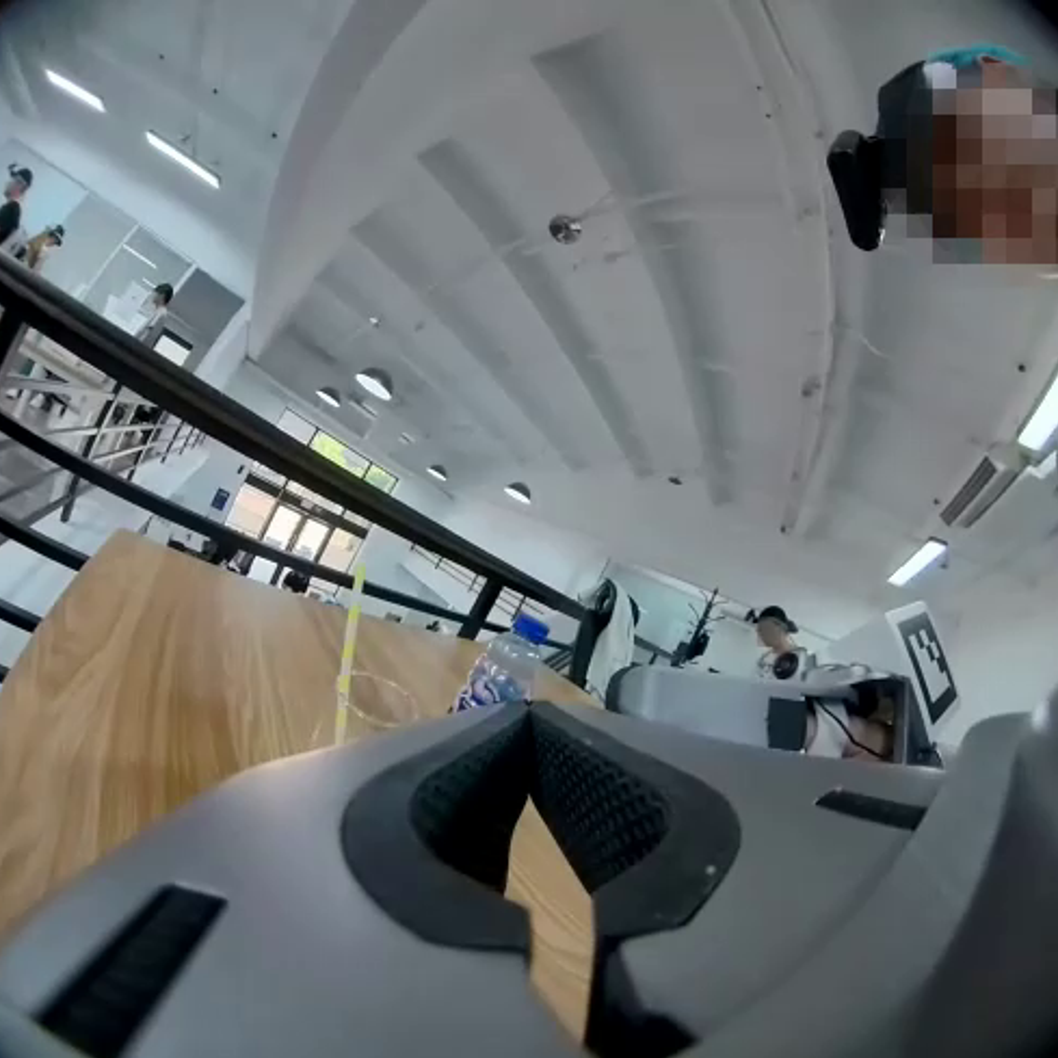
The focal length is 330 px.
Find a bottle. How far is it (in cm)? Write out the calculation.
Location: (505, 671)
Opposite edges: (478, 656), (533, 686)
Apparent size = √((533 - 478)² + (686 - 656)²) = 63 px
Real size ≈ 6.8 cm
Distance from the camera = focal length × real size / apparent size = 330 × 6.8 / 63 = 35.6 cm
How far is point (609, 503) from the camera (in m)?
6.758
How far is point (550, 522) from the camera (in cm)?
755.8
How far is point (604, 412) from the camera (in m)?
4.714
